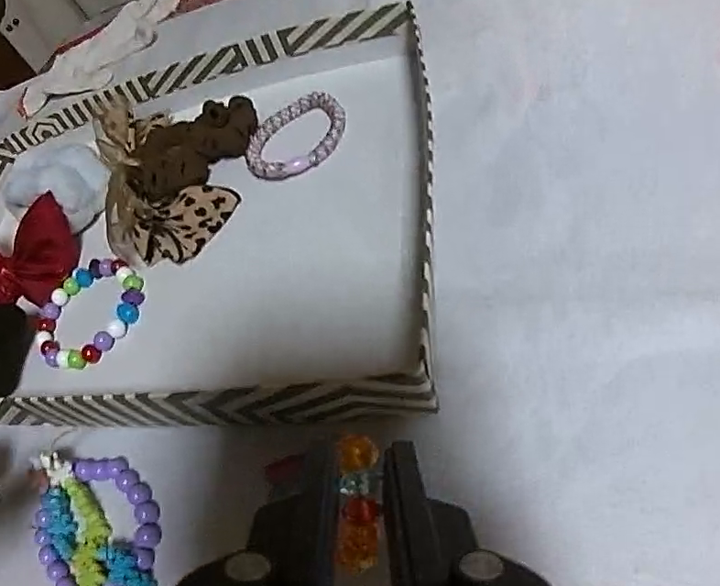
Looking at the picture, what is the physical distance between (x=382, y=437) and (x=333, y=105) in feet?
0.598

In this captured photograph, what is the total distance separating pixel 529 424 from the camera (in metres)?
0.179

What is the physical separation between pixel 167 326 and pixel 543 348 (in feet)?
0.539

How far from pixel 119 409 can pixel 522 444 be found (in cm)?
14.8

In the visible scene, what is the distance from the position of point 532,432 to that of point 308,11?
0.349 metres

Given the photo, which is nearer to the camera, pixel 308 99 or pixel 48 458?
pixel 48 458

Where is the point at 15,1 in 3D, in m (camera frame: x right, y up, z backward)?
(-0.641, 0.553, -0.802)

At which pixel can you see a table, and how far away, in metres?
(697,254), 0.193 metres

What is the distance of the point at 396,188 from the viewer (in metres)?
0.252

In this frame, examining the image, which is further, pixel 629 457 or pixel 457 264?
pixel 457 264

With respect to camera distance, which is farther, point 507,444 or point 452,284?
point 452,284

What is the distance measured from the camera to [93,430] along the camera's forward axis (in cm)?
22.6

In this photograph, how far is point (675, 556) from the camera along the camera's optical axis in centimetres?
14.0

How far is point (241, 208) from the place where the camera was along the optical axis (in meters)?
0.276

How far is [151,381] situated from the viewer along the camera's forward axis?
234mm

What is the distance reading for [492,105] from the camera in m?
0.270

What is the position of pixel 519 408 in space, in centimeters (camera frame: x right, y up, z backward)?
(5.5, -3.9, -18.3)

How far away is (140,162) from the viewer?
0.284 m
